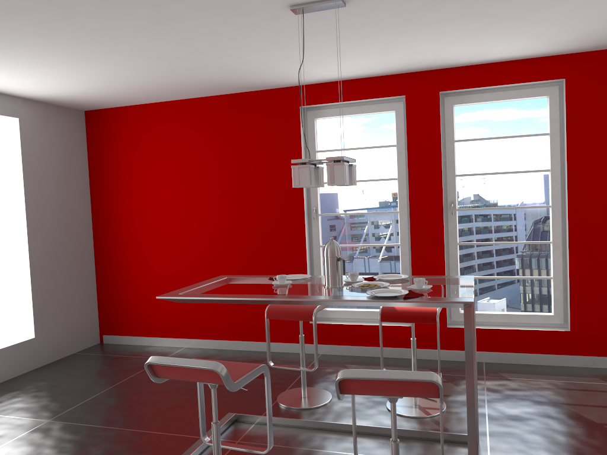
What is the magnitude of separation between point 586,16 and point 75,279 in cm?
517

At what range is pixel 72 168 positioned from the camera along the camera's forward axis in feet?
18.4

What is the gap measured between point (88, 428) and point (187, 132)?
9.80 ft

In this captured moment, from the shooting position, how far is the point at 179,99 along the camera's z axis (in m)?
5.43

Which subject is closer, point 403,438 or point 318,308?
point 403,438

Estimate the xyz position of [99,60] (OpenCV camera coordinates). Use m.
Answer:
(-1.50, -1.23, 3.86)

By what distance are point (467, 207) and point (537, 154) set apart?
0.73m

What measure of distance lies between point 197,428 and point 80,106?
369 centimetres

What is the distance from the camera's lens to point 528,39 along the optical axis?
386 centimetres

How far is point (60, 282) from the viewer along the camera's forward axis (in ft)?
17.7

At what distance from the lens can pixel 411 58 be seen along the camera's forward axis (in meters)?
4.22

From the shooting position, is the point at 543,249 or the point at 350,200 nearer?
the point at 543,249

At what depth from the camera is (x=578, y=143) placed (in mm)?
4322

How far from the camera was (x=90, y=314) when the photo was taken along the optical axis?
5803mm

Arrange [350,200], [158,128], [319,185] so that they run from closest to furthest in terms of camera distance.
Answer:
[319,185], [350,200], [158,128]

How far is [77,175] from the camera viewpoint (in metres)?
5.67

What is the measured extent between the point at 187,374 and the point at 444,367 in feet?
9.57

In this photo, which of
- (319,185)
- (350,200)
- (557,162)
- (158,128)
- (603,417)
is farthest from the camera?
(158,128)

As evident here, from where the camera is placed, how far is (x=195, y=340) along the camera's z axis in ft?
18.1

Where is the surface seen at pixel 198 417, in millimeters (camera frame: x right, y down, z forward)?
(-746, 1348, 3729)

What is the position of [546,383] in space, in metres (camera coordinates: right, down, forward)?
(1.88, 1.21, 4.07)

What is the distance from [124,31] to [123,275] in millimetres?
3198

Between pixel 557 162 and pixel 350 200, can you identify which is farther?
pixel 350 200
